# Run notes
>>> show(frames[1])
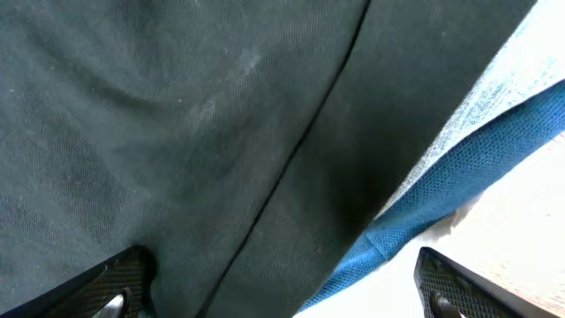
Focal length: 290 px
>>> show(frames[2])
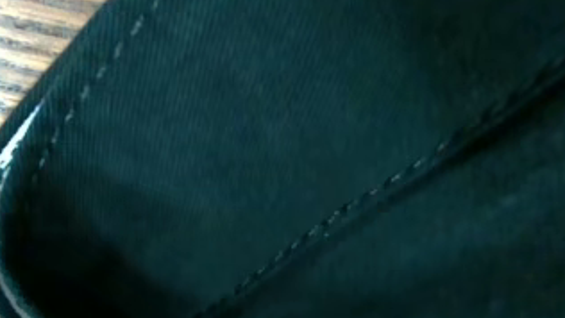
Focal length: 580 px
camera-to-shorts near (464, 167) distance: 7.5 cm.
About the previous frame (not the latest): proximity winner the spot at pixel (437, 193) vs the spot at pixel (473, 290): The spot at pixel (473, 290).
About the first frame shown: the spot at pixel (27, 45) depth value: 7.3 cm.
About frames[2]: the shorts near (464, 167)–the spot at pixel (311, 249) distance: 2.1 cm.
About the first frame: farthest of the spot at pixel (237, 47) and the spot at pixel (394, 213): The spot at pixel (394, 213).
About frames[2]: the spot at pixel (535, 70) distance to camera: 7.1 cm.
